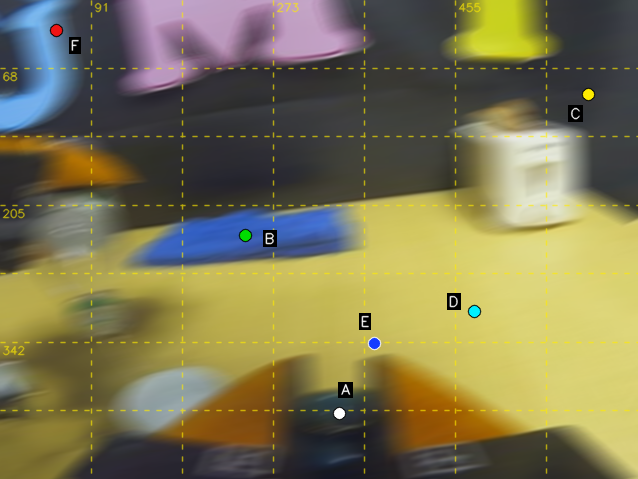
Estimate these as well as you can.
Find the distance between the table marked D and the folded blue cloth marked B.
approx. 38.4 cm
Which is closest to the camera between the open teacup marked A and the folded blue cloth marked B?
the open teacup
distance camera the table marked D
approx. 35.4 cm
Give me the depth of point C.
approx. 52.0 cm
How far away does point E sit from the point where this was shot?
approx. 34.8 cm
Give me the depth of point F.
approx. 49.8 cm
